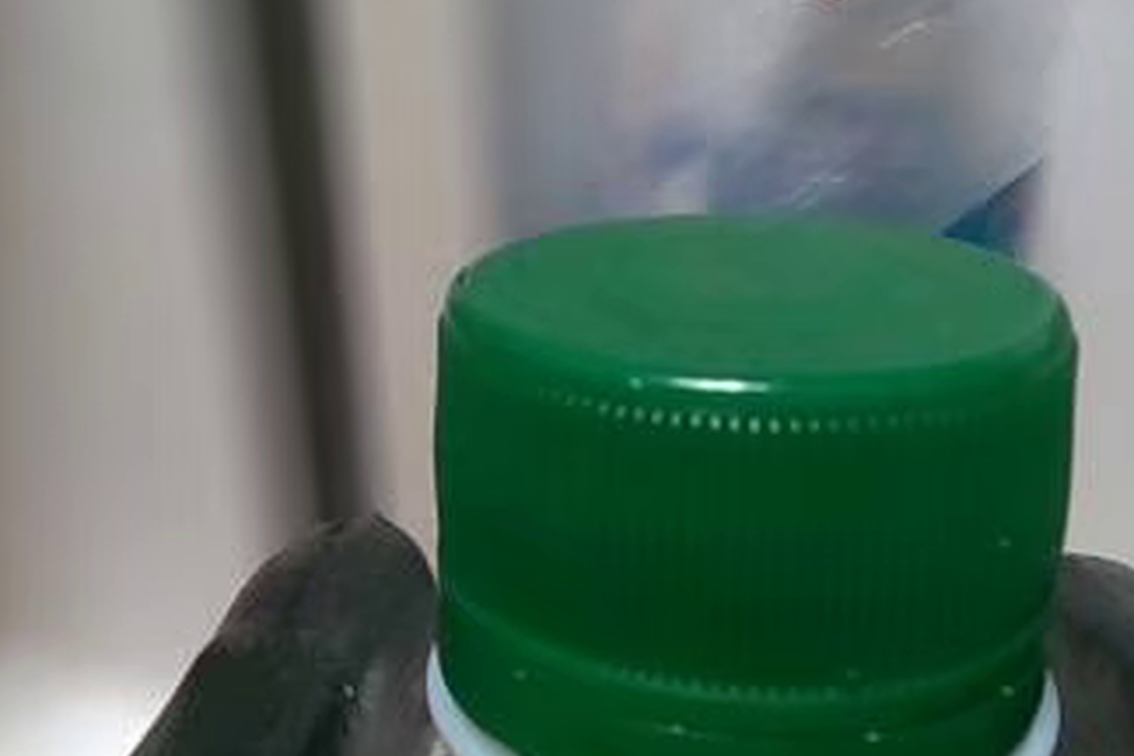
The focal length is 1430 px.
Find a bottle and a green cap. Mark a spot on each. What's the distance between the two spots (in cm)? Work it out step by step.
Bottle: at (645, 547), depth ≈ 6.2 cm
Green cap: at (754, 453), depth ≈ 5.9 cm
Gap in the image plane ≈ 0.6 cm
Depth gap = 6.2 − 5.9 = 0.3 cm
Distance = √(gap in the image plane² + depth gap²) = √(0.6² + 0.3²) = 0.7 cm
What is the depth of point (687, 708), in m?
0.06
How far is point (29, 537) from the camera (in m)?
0.35
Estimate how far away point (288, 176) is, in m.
0.28
